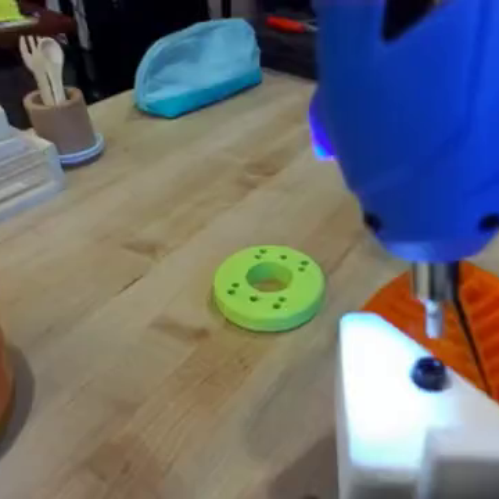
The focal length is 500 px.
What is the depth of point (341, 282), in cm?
43.7
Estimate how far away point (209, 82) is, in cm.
70.8
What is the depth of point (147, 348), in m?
0.365
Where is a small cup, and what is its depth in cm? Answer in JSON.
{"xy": [60, 122], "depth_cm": 53.4}
